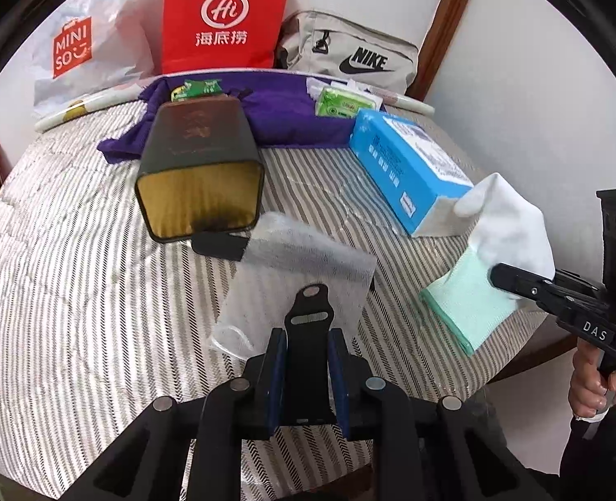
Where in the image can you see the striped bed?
[84, 294]

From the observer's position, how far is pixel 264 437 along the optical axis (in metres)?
0.062

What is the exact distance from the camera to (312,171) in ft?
0.827

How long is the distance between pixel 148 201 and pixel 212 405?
0.123 metres

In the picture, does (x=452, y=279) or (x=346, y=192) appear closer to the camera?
(x=452, y=279)

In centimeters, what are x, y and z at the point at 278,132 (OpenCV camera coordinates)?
(-3.1, -12.6, 24.7)

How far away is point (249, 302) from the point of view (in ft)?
0.499

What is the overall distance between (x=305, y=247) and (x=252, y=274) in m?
0.046

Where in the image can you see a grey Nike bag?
[350,56]

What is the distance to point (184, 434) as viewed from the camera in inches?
2.29

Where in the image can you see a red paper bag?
(222,27)

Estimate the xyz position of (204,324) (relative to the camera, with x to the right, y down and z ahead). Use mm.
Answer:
(-62, 43, 137)

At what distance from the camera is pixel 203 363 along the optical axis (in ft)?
0.405

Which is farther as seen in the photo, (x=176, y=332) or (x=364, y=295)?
(x=364, y=295)

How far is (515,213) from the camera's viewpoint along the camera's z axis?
13.5 centimetres

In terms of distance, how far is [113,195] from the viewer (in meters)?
0.177

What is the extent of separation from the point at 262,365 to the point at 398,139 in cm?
23.3

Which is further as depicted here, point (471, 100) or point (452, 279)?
point (471, 100)

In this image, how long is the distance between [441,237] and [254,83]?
0.368 m

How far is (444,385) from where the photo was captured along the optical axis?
0.146 metres
